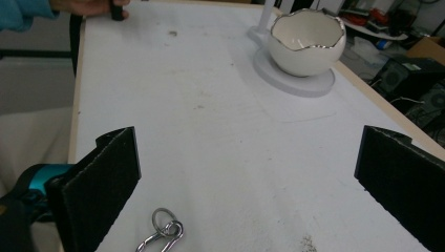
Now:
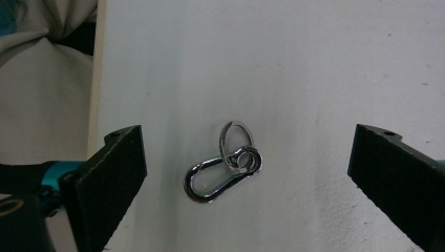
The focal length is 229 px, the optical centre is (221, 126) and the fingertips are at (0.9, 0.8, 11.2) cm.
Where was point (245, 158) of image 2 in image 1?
[173, 229]
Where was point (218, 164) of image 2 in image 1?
[156, 238]
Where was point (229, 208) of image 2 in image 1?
out of view
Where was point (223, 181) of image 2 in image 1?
[161, 249]
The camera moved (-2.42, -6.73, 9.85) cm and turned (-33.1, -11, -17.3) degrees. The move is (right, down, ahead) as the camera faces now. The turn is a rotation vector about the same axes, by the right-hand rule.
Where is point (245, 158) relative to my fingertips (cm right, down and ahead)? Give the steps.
Same point in image 1: (173, 229)
Lens distortion: small
Without the rotation = (173, 229) rotated by (33.1, 11, 17.3) degrees = (213, 80)
Disparity in y = 80 - 158 = -78 px
Pixels from centre = 80 - 126 = -46 px
Depth = (focal length * move down - pixels from centre * move ahead) / disparity = (229 * (-6.73) - (-46) * 9.85) / (-78) = (-1541.17 - (-453.1)) / (-78) = -1088.07 / (-78) = 13.9 cm
Right of the camera = (x - centre x) * depth / focal length = (245 - 221) * 13.9 / 229 = 1.5 cm
Down from the camera = (y - centre y) * depth / focal length = (158 - 126) * 13.9 / 229 = 1.9 cm
From the fingertips = (right, down, depth) - fingertips = (1.5, 1.9, 13.9) - (0.9, 0.8, 11.2) = (0.6, 1.1, 2.7) cm
Between the fingers? no
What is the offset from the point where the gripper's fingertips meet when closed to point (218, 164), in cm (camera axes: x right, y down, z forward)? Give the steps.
Same point in image 1: (156, 238)
Lens distortion: small
Without the rotation = (156, 238) rotated by (33.1, 11, 17.3) degrees = (197, 83)
Disparity in y = 83 - 164 = -81 px
Pixels from centre = 83 - 126 = -43 px
Depth = (focal length * move down - pixels from centre * move ahead) / disparity = (229 * (-6.73) - (-43) * 9.85) / (-81) = (-1541.17 - (-423.55)) / (-81) = -1117.62 / (-81) = 13.8 cm
Right of the camera = (x - centre x) * depth / focal length = (218 - 221) * 13.8 / 229 = -0.2 cm
Down from the camera = (y - centre y) * depth / focal length = (164 - 126) * 13.8 / 229 = 2.3 cm
From the fingertips = (right, down, depth) - fingertips = (-0.2, 2.3, 13.8) - (0.9, 0.8, 11.2) = (-1.1, 1.5, 2.6) cm
Between the fingers? no
